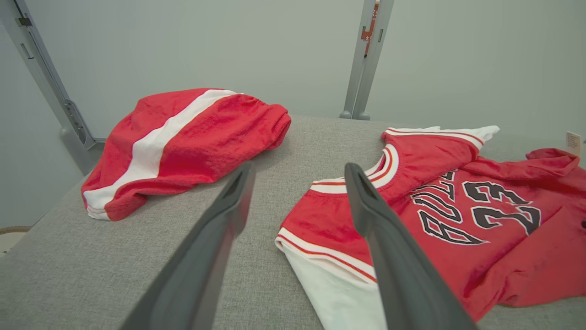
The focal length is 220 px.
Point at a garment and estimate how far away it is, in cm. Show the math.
Position in the image: (192, 132)
Opposite edges: (89, 176), (267, 104)
Apparent size = √((267 - 89)² + (176 - 104)²) = 192 px
Physical size ≈ 24.9 cm
Distance = focal length · physical size / apparent size = 220 · 24.9 / 192 = 28.5 cm
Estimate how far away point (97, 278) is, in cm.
19.4
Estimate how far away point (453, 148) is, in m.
0.312
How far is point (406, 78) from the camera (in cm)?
70.8
